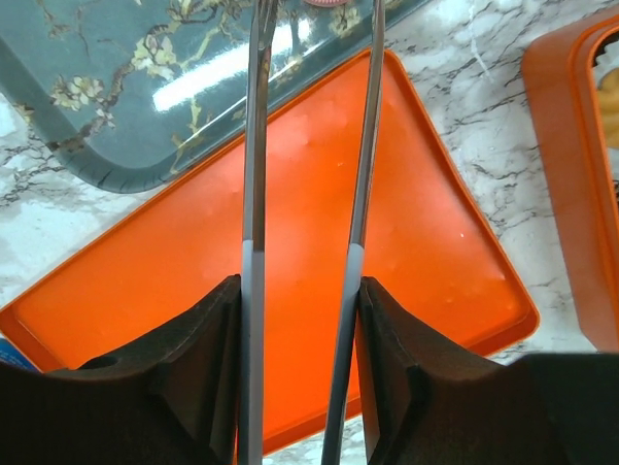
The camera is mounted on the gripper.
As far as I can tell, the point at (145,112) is 234 mm from the camera.
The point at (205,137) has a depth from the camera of 232 mm.
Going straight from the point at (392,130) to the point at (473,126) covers 45 mm.
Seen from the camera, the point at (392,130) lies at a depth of 227 mm.
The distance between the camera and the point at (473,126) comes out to 224 mm.
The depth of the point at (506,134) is 223 mm.
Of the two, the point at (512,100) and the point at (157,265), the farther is the point at (157,265).
